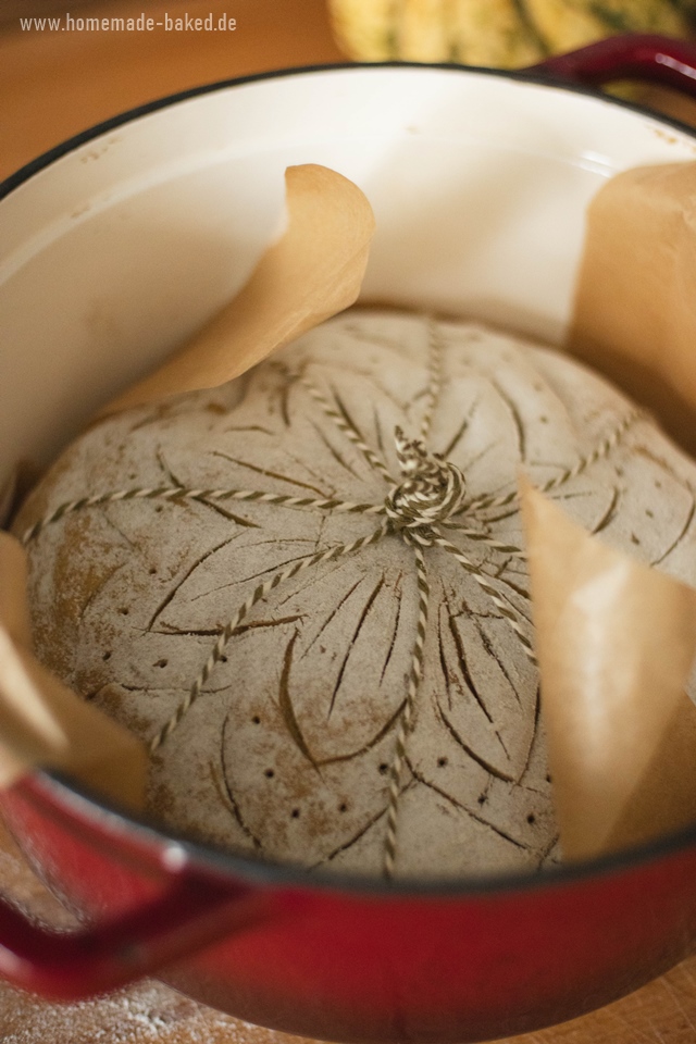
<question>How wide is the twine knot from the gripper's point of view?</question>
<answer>24 mm</answer>
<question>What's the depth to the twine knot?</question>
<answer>399 mm</answer>
